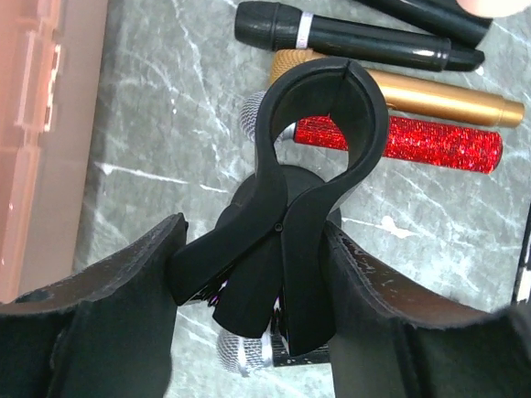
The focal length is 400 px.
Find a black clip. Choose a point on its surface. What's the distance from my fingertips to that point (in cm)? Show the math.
Where the fingertips would meet: pixel (254, 227), depth ≈ 14.9 cm
Black clip: pixel (248, 265), depth ≈ 12.3 cm
Ahead = object depth - fingertip depth = 12.3 - 14.9 = -2.6 cm
Right of the fingertips ≈ -0.1 cm
Down from the fingertips ≈ 0.9 cm
Distance = √(ahead² + right² + down²) = √((-2.6)² + (-0.1)² + 0.9²) = 2.8 cm
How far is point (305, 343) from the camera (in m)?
0.118
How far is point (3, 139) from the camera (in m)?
0.278
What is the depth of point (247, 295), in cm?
12.3
